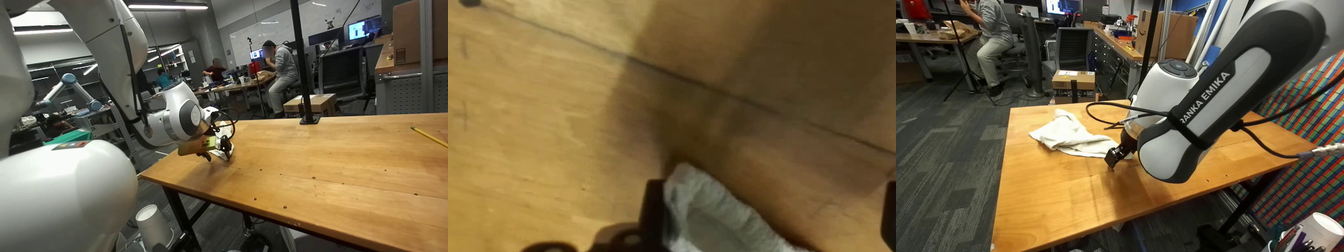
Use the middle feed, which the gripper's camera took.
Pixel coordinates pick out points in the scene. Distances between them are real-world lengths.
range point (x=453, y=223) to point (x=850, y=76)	16 centimetres
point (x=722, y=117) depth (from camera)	15 centimetres
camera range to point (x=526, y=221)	19 centimetres
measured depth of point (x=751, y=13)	13 centimetres
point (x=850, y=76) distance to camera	14 centimetres
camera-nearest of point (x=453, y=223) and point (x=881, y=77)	point (x=881, y=77)
